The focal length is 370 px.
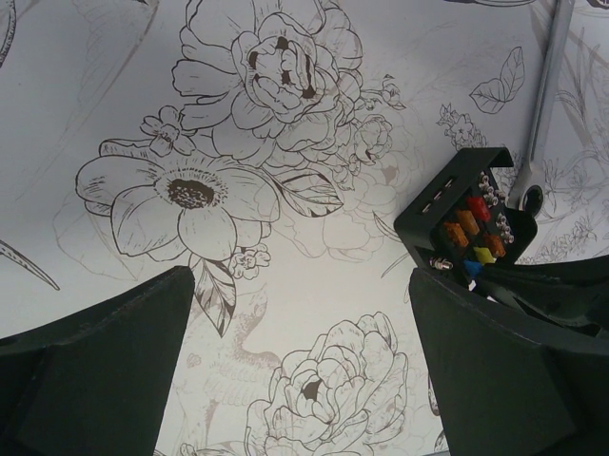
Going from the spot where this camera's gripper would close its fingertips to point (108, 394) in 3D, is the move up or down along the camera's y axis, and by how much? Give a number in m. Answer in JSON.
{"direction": "down", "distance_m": 0.022}

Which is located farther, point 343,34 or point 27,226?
point 343,34

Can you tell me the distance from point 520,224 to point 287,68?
208mm

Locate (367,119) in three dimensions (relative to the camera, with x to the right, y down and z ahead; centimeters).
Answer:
(3.9, -6.9, 23.2)

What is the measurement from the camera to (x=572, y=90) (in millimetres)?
327

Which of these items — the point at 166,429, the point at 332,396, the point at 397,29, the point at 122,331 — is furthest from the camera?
the point at 332,396

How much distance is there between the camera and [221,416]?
222 millimetres

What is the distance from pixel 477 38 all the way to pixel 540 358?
0.872ft

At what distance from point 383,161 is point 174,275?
0.523 ft

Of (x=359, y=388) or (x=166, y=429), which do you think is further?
(x=359, y=388)

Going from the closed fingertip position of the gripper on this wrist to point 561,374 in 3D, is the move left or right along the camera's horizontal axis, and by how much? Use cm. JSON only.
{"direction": "right", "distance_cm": 4.8}

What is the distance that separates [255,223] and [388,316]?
128mm

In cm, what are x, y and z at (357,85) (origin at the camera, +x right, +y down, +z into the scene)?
(3.1, -8.7, 22.3)

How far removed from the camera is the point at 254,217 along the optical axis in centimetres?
20.8

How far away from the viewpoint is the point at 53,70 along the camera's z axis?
0.504 feet

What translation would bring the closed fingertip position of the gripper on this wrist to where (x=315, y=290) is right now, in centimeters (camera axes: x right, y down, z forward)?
(1.3, 2.1, 8.7)

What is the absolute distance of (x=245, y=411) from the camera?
9.04 inches

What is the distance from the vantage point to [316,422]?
258 millimetres

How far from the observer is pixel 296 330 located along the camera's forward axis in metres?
0.236

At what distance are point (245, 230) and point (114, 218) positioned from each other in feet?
0.215

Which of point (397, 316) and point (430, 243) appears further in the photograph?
point (397, 316)

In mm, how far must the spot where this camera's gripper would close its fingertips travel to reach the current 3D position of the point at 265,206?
70

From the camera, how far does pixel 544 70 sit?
29.8 cm

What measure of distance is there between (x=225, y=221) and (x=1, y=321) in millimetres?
108

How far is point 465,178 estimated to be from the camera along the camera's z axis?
0.248 metres

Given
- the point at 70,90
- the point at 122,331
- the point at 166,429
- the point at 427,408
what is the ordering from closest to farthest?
the point at 122,331 < the point at 70,90 < the point at 166,429 < the point at 427,408

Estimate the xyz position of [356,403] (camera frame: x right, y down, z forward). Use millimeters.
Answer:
(38, 129, 274)
